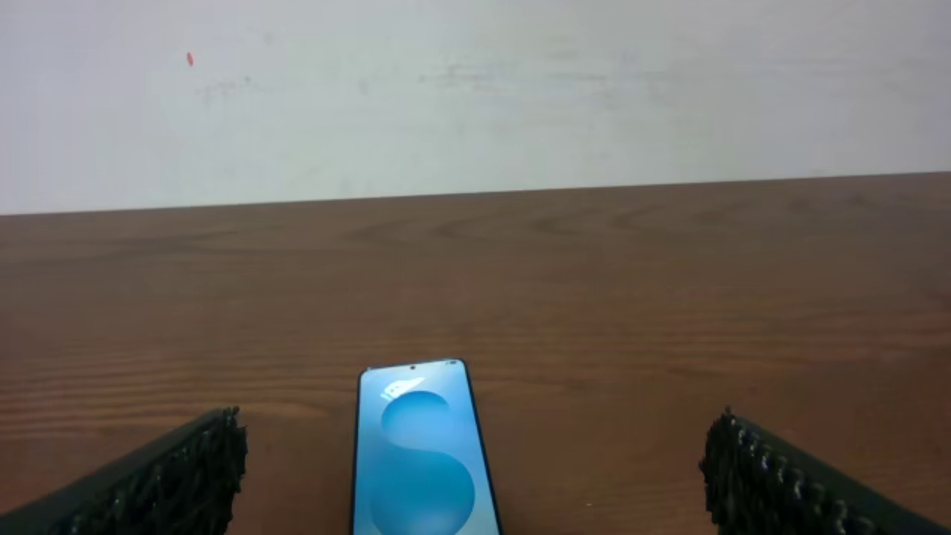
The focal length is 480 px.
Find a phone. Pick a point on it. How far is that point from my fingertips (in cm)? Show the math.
Where the fingertips would meet: pixel (474, 439), depth ≈ 9.5 cm
Phone: pixel (424, 495), depth ≈ 25.2 cm
Forward = object depth - fingertip depth = 25.2 - 9.5 = 15.7 cm
Right of the fingertips ≈ -2.8 cm
Down from the fingertips ≈ 8.6 cm
Distance = √(forward² + right² + down²) = √(15.7² + (-2.8)² + 8.6²) = 18.1 cm
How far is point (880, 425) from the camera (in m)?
0.304
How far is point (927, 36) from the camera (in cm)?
58.8
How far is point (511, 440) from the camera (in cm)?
29.3
